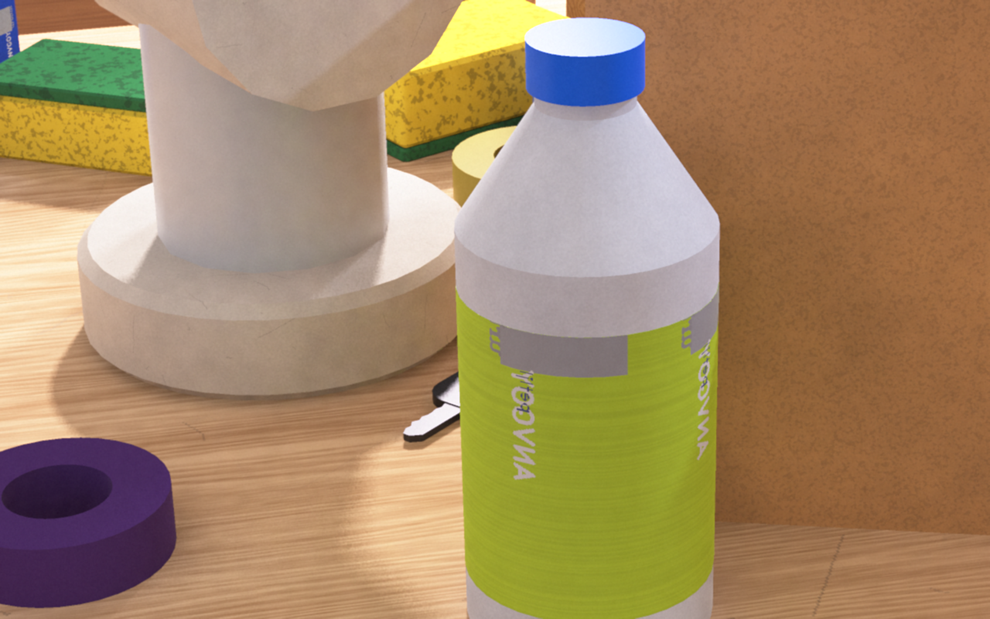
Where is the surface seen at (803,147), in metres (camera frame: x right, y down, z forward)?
(0.084, -0.044, 0.637)

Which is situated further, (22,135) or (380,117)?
(22,135)

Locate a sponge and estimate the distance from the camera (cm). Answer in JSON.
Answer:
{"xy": [75, 107], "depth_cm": 95.0}

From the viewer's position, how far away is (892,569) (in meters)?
0.66

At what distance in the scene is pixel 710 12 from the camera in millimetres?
625

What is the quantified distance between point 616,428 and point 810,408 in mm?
100

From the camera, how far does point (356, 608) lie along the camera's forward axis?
2.140ft

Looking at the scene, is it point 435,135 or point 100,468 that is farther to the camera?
point 435,135

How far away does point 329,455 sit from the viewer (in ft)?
2.41

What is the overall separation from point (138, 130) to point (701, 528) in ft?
1.31

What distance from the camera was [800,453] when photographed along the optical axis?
67.7 cm

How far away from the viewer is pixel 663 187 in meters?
0.58

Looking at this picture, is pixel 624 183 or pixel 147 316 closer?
pixel 624 183

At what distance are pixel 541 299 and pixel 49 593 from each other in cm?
17.7

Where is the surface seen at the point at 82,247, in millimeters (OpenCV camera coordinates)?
(-142, -21, 805)

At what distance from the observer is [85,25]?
339.0cm

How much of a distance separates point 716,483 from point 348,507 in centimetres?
11.1

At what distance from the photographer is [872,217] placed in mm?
643
